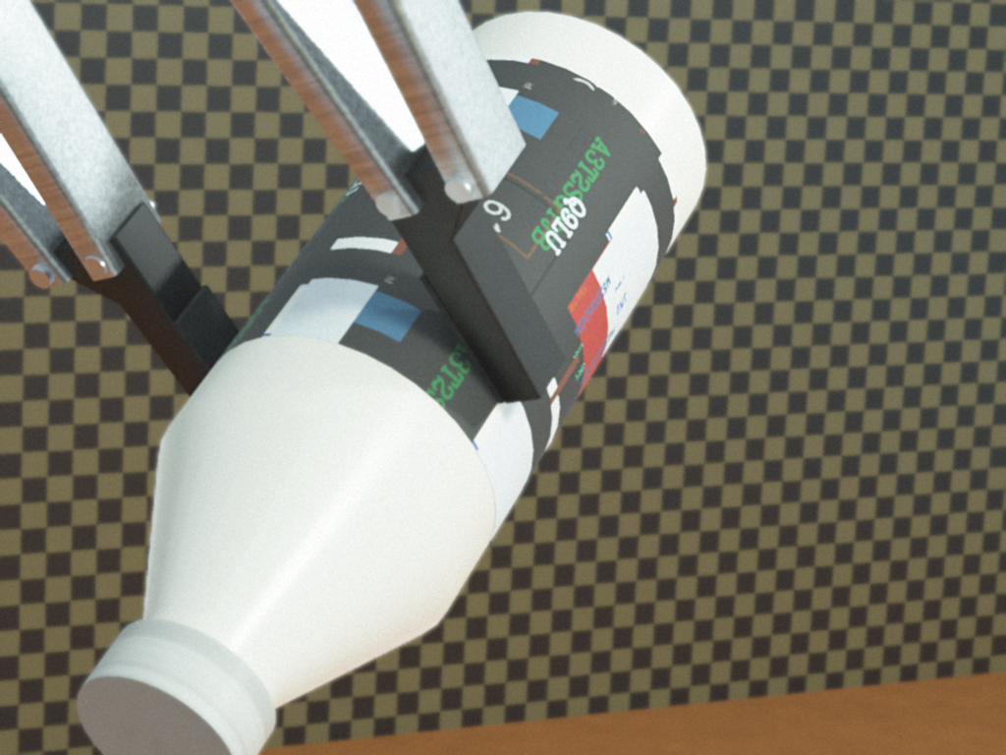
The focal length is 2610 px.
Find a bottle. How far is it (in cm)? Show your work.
Pixel: (387, 412)
Edge pixels: (246, 323), (519, 494)
Apparent size = √((519 − 246)² + (494 − 323)²) = 322 px
True size ≈ 5.7 cm
Depth = focal length × true size / apparent size = 2610 × 5.7 / 322 = 46.2 cm
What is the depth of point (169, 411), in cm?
330.7
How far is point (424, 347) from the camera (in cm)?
45.1
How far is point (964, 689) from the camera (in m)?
3.864
